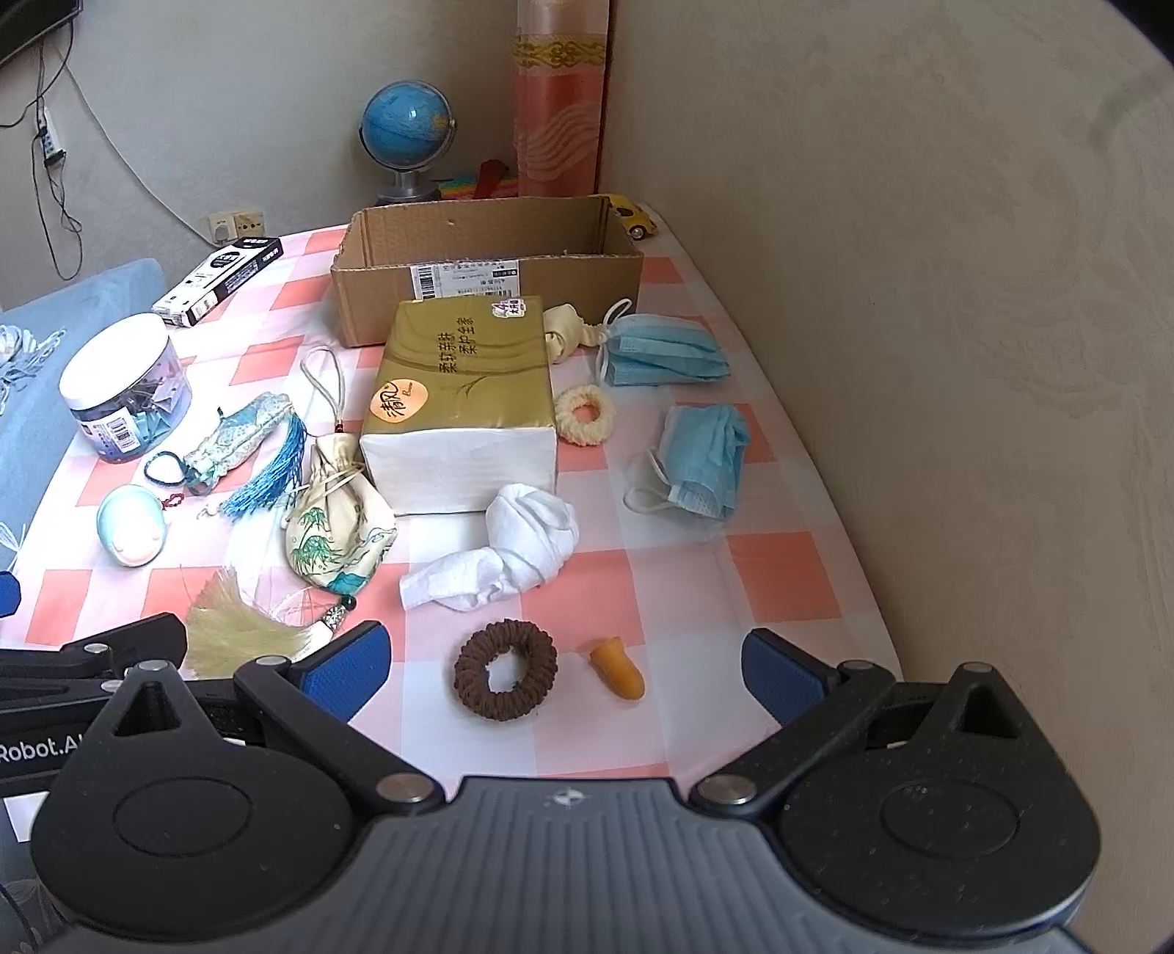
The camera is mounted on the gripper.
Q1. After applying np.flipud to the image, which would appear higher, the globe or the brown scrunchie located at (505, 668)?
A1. The brown scrunchie

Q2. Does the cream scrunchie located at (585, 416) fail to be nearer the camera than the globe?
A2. No

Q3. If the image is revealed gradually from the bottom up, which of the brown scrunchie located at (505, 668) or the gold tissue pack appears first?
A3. The brown scrunchie

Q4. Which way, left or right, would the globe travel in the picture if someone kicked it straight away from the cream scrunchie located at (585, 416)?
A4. Left

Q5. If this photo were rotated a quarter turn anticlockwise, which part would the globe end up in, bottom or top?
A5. Bottom

